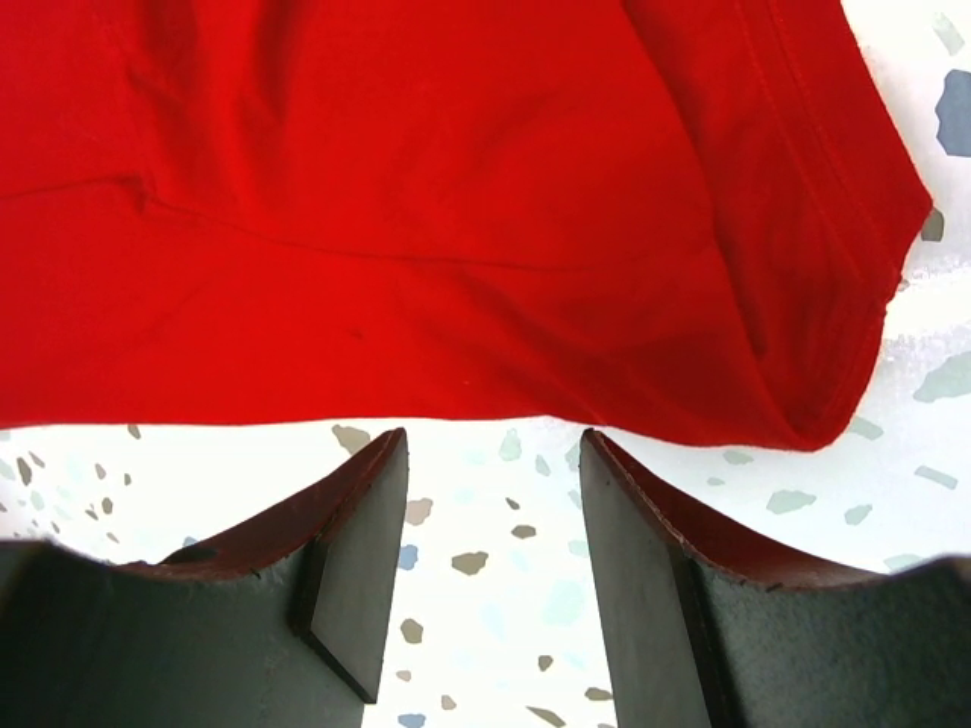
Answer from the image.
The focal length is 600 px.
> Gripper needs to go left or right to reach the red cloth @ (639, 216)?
right
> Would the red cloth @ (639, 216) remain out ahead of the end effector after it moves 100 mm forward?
nope
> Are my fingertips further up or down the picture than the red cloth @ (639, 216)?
down
